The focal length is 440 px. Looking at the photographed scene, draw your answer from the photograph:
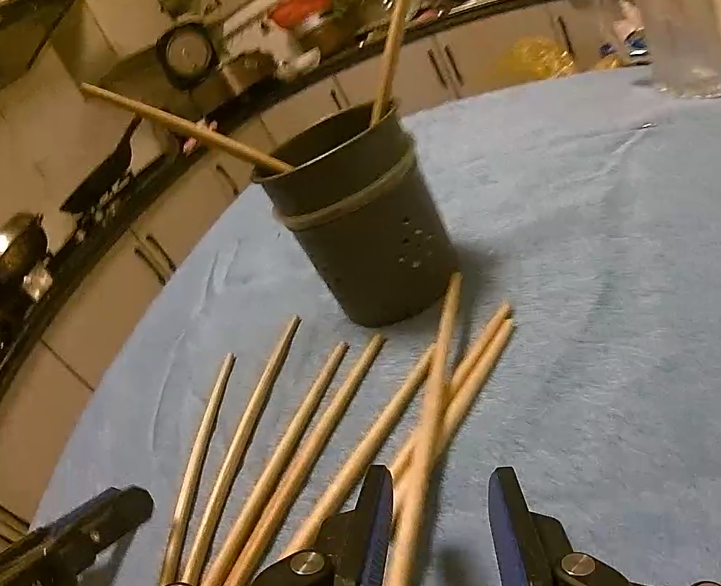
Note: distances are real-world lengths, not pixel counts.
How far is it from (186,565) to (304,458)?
0.08 meters

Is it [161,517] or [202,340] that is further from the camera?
[202,340]

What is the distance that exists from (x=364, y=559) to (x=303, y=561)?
11mm

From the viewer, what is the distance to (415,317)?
0.23m

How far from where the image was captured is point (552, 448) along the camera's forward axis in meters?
0.14

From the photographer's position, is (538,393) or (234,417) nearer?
(538,393)

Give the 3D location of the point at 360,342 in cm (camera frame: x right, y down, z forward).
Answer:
(0.0, 2.7, 24.0)

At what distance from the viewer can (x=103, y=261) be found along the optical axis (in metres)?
1.01

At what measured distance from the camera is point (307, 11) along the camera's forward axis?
1.56m

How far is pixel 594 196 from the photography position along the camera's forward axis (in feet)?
0.79

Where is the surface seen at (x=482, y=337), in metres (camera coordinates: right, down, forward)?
(0.055, 0.020, 0.194)

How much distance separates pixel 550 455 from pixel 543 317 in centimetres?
7.1

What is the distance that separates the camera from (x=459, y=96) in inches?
53.14

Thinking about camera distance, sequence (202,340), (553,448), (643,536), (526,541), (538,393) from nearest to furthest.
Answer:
1. (526,541)
2. (643,536)
3. (553,448)
4. (538,393)
5. (202,340)

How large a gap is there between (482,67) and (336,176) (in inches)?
51.97

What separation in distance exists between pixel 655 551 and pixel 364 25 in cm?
212.3

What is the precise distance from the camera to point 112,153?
1.22 meters

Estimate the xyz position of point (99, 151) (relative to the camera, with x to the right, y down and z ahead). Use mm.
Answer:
(-1084, -612, 1522)

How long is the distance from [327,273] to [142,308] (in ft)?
3.42

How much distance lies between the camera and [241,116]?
1.53 metres

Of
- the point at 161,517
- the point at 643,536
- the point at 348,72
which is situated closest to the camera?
the point at 643,536

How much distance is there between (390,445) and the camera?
0.584 ft

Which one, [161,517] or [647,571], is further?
[161,517]
